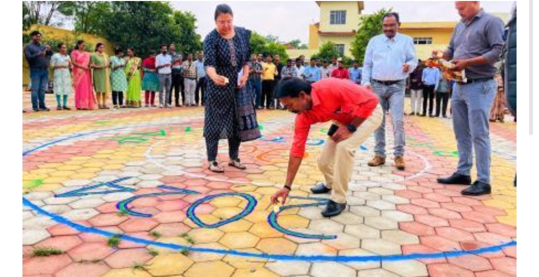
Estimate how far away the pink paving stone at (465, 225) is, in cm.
322.5
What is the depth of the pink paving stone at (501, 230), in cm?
316.6
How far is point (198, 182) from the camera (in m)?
4.199
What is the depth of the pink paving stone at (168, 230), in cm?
298.8
